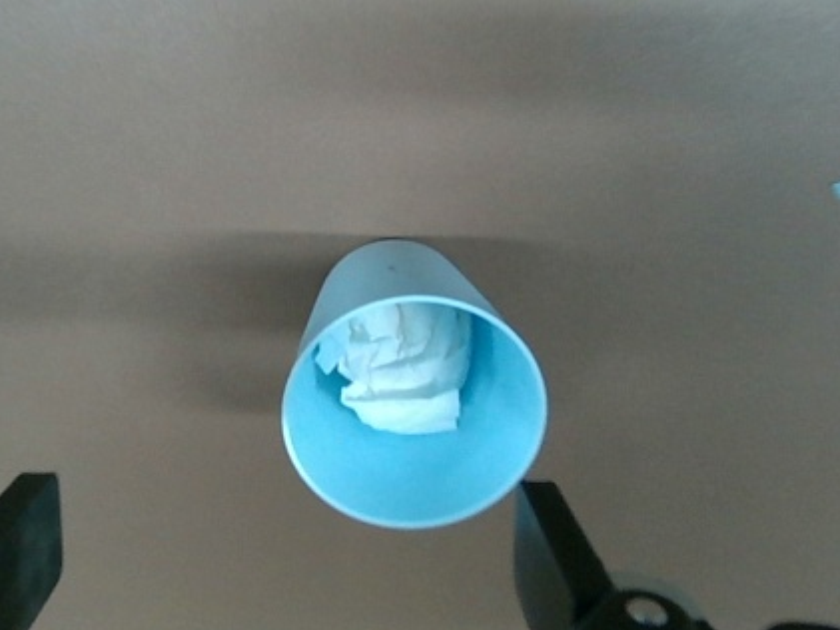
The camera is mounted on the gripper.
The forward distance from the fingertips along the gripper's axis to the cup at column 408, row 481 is 8.8 cm.
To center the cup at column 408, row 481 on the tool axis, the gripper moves 3.3 cm right and 2.8 cm down.
